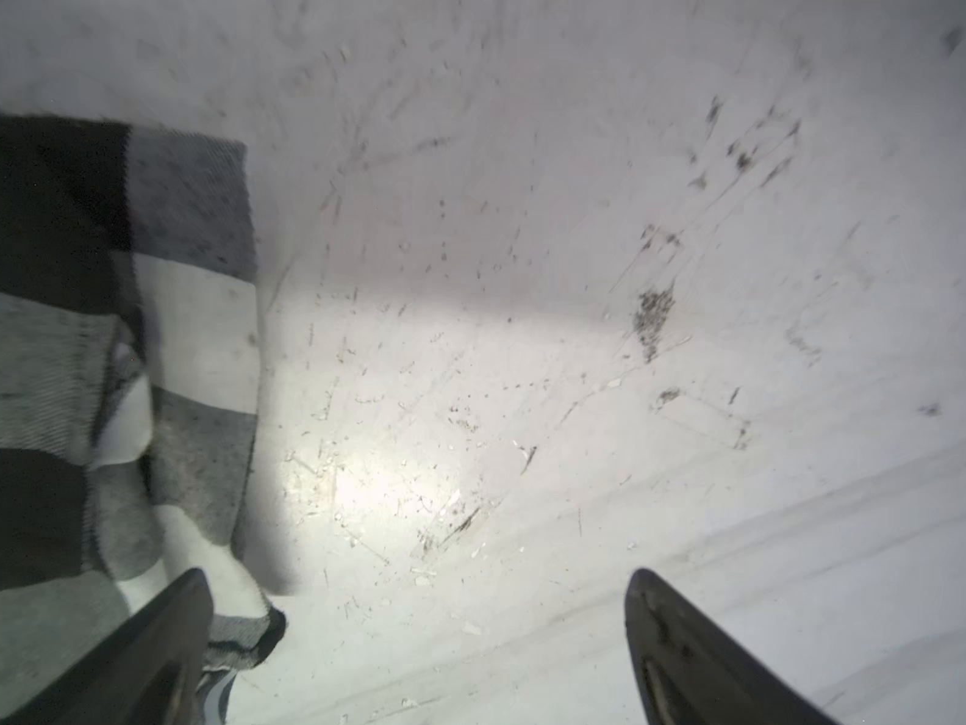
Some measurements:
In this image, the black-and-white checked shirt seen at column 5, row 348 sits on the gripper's left.
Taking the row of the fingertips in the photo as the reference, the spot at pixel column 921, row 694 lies below it.
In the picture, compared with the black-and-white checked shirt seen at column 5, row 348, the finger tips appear lower.
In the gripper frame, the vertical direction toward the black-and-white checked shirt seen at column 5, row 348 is up.
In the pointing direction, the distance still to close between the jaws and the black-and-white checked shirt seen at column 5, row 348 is 3.0 centimetres.
